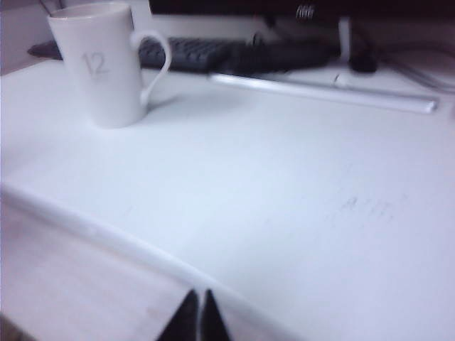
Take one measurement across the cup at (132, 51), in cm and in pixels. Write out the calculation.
Actual span ~ 11.5 cm
Opposite edges: (70, 76), (167, 38)
Span in pixels = sqrt((167 - 70)**2 + (76 - 38)**2) = 104 px
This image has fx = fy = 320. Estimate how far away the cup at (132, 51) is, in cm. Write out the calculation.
Distance from the camera = focal length * actual span / span in pixels = 320 * 11.5 / 104 = 35.4 cm
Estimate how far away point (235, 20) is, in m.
0.661
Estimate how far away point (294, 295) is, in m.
0.189
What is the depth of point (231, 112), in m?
0.400
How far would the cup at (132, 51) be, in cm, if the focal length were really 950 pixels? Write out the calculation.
Distance from the camera = focal length * actual span / span in pixels = 950 * 11.5 / 104 = 105.0 cm
